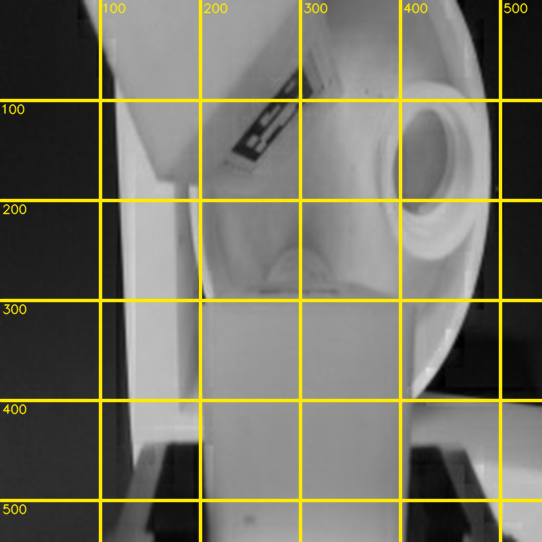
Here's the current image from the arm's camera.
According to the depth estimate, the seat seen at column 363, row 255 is 15 cm from the camera.
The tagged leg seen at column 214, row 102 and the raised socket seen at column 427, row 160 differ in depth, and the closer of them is the tagged leg.
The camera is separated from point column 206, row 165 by 8 cm.
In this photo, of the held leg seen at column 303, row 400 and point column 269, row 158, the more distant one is point column 269, row 158.
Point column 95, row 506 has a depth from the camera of 20 cm.
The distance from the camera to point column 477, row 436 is 15 cm.
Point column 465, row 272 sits 13 cm from the camera.
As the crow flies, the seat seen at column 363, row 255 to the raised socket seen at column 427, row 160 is 3 cm.
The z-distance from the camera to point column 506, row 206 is 15 cm.
